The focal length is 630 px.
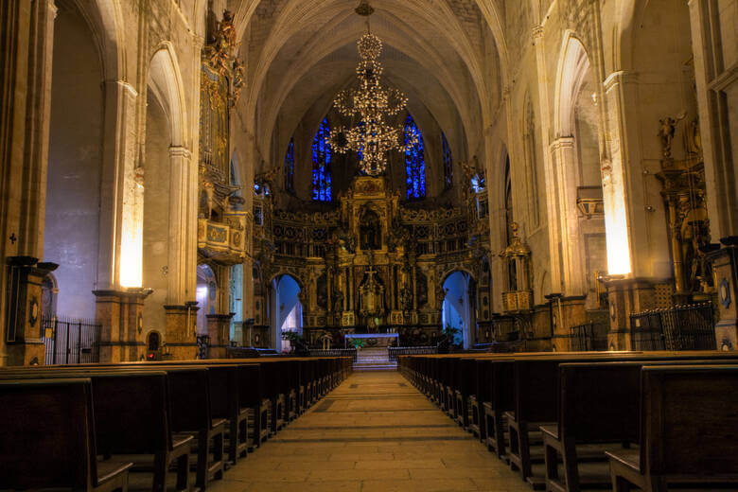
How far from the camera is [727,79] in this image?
29.9 feet

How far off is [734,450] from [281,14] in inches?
1088

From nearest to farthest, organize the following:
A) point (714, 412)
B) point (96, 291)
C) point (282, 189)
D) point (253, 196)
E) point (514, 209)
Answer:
point (714, 412) → point (96, 291) → point (514, 209) → point (253, 196) → point (282, 189)

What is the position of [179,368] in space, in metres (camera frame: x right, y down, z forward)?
(-1.22, 0.79, 4.04)

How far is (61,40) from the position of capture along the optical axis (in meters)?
14.3

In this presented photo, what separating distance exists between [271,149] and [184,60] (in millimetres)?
15737

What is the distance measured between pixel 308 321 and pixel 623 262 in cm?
2284

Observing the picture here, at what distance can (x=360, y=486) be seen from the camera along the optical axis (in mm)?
3992

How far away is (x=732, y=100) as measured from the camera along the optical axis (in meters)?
9.17

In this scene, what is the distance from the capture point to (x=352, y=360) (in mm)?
27359

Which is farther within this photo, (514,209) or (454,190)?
(454,190)

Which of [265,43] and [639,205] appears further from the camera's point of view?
[265,43]

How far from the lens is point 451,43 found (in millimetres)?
28891

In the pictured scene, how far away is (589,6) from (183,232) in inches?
479

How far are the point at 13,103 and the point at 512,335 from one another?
61.5 feet

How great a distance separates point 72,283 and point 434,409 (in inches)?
339

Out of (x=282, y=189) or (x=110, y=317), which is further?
(x=282, y=189)

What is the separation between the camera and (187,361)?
659 cm

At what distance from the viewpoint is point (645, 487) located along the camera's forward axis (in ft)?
7.47

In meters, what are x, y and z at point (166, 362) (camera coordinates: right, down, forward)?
(-1.87, 1.07, 5.79)

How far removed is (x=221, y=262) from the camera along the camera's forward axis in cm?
2208

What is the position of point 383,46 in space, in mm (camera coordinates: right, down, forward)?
(802, -10890, 34406)

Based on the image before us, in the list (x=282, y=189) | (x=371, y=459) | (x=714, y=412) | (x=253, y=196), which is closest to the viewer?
(x=714, y=412)
